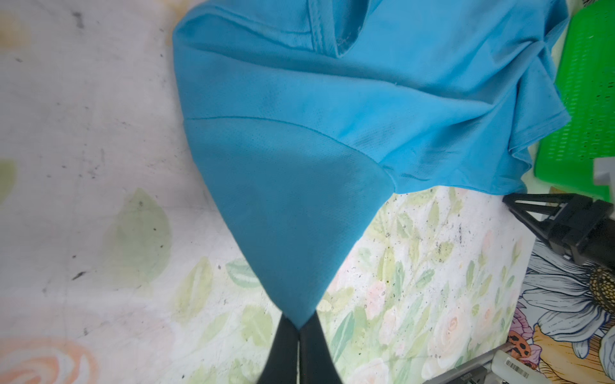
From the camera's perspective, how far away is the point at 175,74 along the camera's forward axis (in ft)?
0.347

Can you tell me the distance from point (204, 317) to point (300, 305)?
0.283ft

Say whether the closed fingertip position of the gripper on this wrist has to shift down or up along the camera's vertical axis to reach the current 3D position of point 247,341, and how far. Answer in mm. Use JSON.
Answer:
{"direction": "down", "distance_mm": 53}

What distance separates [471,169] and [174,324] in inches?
13.56

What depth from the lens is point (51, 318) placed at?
0.322ft

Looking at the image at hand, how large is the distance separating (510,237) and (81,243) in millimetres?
613

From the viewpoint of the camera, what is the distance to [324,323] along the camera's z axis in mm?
189

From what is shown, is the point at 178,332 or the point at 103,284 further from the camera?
the point at 178,332

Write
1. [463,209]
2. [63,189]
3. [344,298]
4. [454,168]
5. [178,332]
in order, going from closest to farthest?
1. [63,189]
2. [178,332]
3. [344,298]
4. [454,168]
5. [463,209]

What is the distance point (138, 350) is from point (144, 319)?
0.017 m

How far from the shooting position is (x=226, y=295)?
13.9cm

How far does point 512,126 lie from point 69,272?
496mm

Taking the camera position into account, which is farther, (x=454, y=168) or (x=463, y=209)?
(x=463, y=209)

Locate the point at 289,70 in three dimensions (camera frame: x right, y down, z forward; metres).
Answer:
(-0.006, -0.060, 0.122)

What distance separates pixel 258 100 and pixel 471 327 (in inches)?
20.12

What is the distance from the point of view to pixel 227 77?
0.368ft

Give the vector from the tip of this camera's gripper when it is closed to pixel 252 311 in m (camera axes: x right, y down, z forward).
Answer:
(-0.032, 0.032, 0.057)

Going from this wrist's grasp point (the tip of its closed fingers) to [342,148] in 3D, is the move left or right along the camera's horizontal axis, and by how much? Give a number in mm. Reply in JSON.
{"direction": "right", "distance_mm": 30}

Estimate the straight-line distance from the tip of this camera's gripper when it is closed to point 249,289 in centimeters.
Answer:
6.5

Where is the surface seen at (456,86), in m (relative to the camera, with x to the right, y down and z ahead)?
(0.165, -0.097, 0.226)

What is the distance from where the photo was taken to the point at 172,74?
0.107m

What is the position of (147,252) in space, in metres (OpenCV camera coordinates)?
(-0.080, 0.033, 0.113)

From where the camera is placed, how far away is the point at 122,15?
9.5 centimetres

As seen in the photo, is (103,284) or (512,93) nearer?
(103,284)

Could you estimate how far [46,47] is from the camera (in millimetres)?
85

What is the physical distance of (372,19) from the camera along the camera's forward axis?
152 millimetres

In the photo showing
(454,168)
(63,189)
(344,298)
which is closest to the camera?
(63,189)
